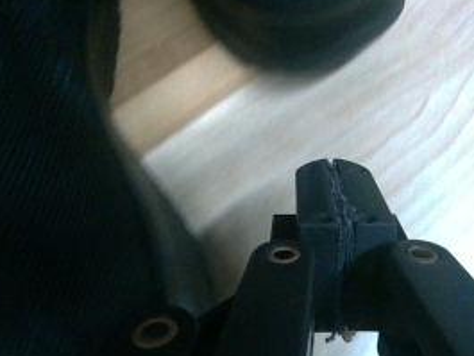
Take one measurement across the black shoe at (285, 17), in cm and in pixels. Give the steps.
Real size ≈ 8.0 cm
Opposite edges: (203, 17), (396, 17)
Size in pixels = 396 − 203 = 193 px
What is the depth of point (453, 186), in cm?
16.1
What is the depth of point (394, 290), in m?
0.072
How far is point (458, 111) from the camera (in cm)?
17.3
